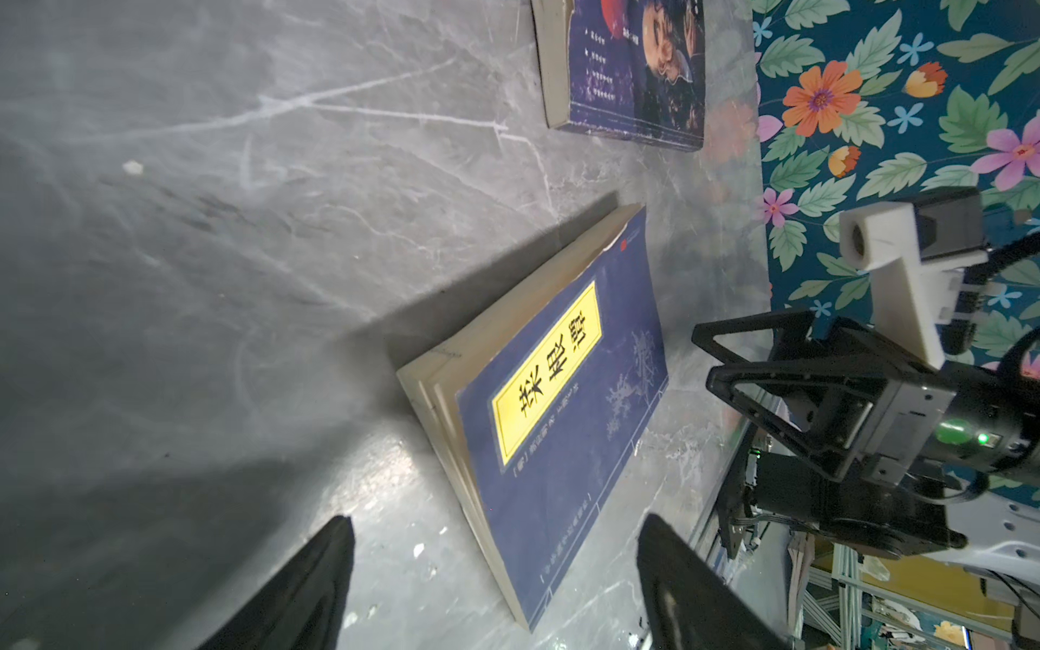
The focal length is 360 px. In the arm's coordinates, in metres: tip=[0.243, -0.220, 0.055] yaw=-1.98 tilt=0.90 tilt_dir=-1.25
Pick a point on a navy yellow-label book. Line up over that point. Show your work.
Navy yellow-label book: at (558, 404)
Spot straight below the gripper: (402, 492)
Offset right in the image ≈ 0.066 m
Offset up in the image ≈ 0.024 m
Image right, in the arm's axes = (cos(yaw), sin(yaw)) = (cos(-1.98), sin(-1.98)) = (-0.398, -0.917)
Image up, in the arm's axes = (-sin(yaw), cos(yaw)) = (0.917, -0.398)
Move = offset right · image right + offset up · image up = 0.066 · (-0.398, -0.917) + 0.024 · (0.917, -0.398) = (-0.004, -0.070) m
New position = tip + move = (0.243, -0.220) + (-0.004, -0.070) = (0.239, -0.290) m
Distance to move = √((-0.004)² + (-0.070)²) = 0.070 m
Lined up before the move (within 0.02 m)? 0.070 ≥ 0.02, so no
